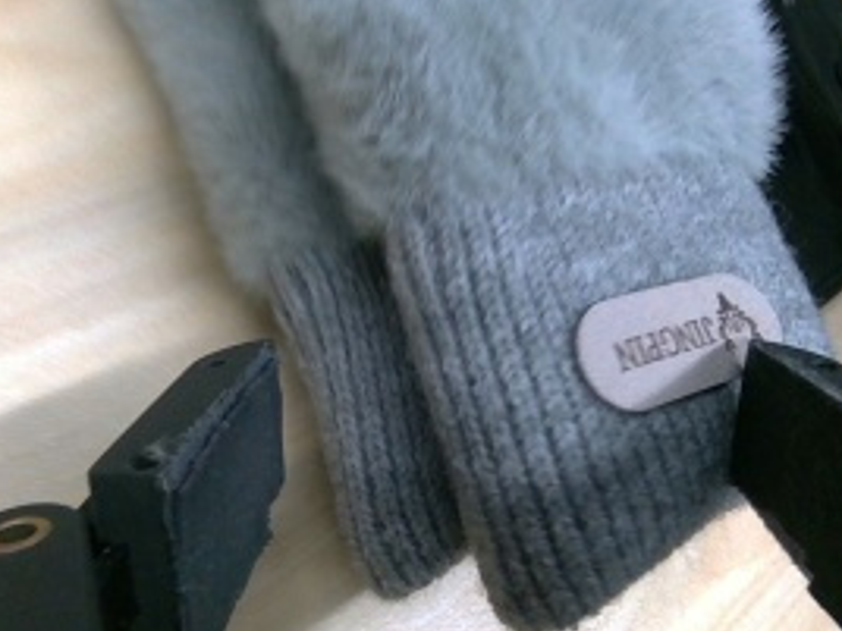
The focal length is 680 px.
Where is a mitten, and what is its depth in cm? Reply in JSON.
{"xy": [300, 255], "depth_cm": 13.1}
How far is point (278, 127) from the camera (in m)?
0.14
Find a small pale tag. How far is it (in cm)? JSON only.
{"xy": [664, 334], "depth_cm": 11.3}
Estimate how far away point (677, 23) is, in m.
0.13
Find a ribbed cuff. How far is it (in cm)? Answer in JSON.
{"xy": [334, 312], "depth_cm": 12.8}
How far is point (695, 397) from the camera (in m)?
0.11
